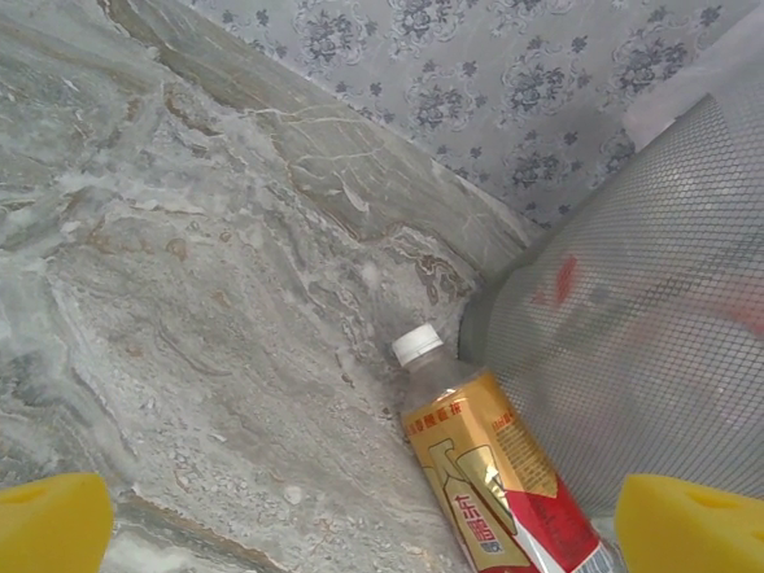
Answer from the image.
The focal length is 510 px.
After rotating this photo by 360 degrees, is the bottle at (537, 556) to the right or left of the white cap at (422, 340)?

Right

Suppose the white cap at (422, 340) is pushed on its left side, camera view. Does it slide toward the bottle at (537, 556)?

Yes

